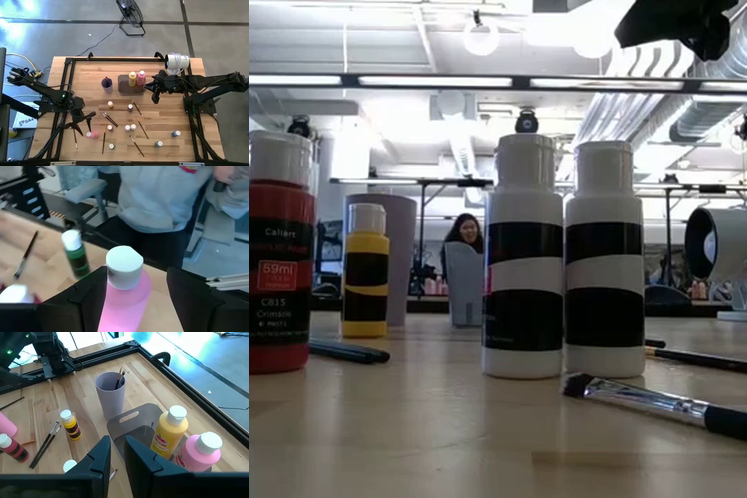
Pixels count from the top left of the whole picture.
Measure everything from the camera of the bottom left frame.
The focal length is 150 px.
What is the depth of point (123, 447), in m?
0.390
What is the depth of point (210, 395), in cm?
160.3
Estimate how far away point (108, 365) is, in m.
0.630
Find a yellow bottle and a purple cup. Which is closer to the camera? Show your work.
Yellow bottle: pixel (170, 436), depth ≈ 25.8 cm
Purple cup: pixel (110, 394), depth ≈ 34.8 cm
Compare the depths: 25.8 < 34.8
Closer: yellow bottle
